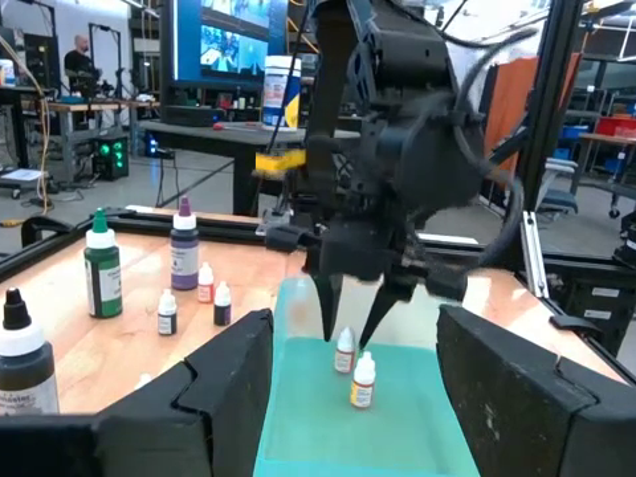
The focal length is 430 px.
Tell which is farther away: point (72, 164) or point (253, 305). point (72, 164)
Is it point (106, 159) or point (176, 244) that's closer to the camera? point (176, 244)
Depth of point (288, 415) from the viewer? around 0.369 m
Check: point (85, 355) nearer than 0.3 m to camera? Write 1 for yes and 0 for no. 0
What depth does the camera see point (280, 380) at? around 0.414 m
